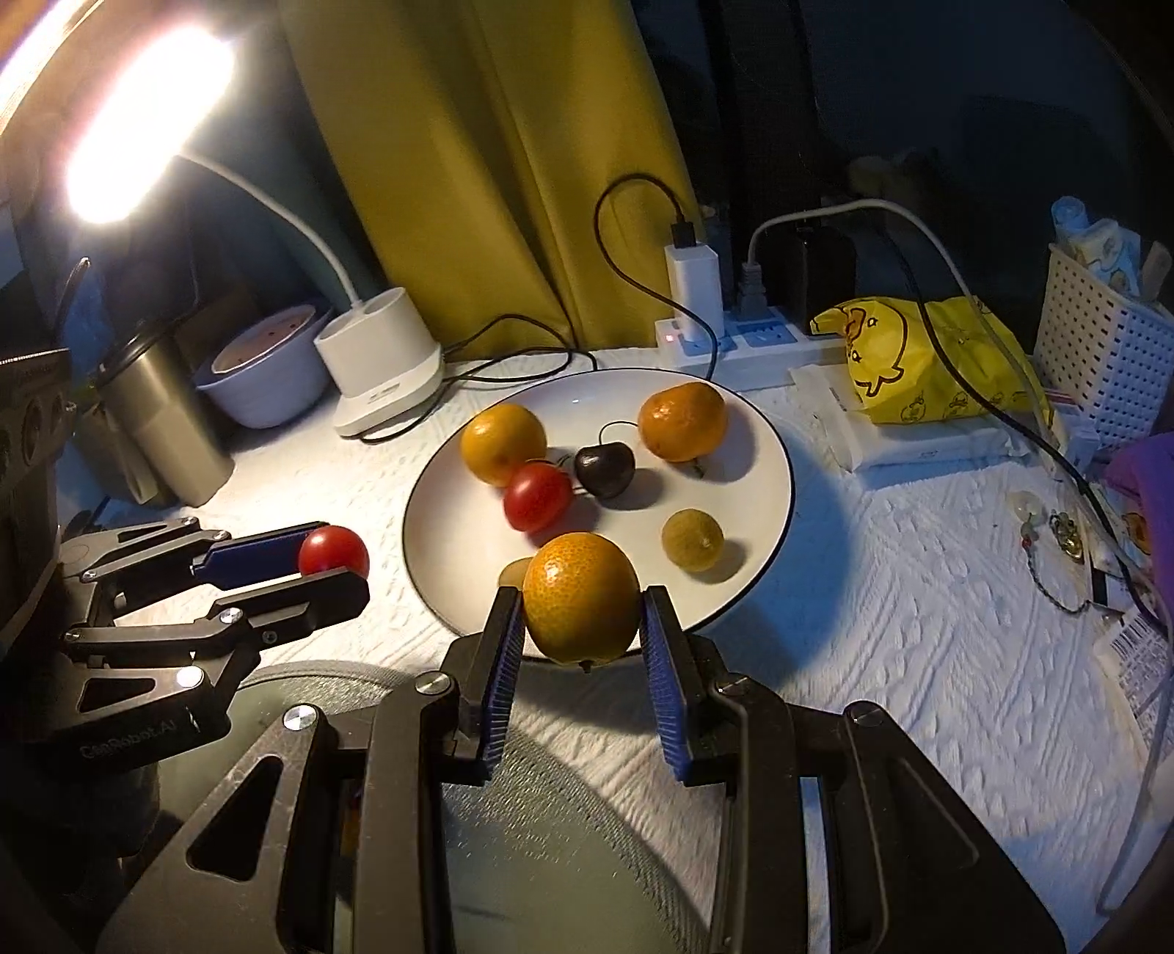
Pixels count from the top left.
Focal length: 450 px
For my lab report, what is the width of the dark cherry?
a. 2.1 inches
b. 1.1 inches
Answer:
b. 1.1 inches
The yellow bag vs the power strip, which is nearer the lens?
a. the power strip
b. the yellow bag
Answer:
b. the yellow bag
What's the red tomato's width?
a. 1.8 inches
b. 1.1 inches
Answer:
b. 1.1 inches
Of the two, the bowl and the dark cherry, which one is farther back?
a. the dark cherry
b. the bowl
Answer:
b. the bowl
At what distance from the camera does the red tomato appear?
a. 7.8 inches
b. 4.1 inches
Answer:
a. 7.8 inches
